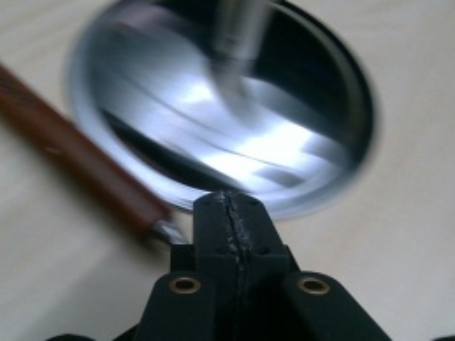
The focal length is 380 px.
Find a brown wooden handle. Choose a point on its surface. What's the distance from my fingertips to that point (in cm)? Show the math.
Where the fingertips would meet: at (224, 225), depth ~ 11.4 cm
Brown wooden handle: at (48, 130), depth ~ 14.3 cm
Ahead = object depth - fingertip depth = 14.3 - 11.4 = 2.9 cm
Right of the fingertips ~ -6.4 cm
Down from the fingertips ~ -3.4 cm
Distance = sqrt(ahead**2 + right**2 + down**2) = sqrt(2.9**2 + (-6.4)**2 + (-3.4)**2) = 7.8 cm
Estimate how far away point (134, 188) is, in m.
0.138
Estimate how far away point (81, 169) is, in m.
0.140
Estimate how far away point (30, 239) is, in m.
0.134
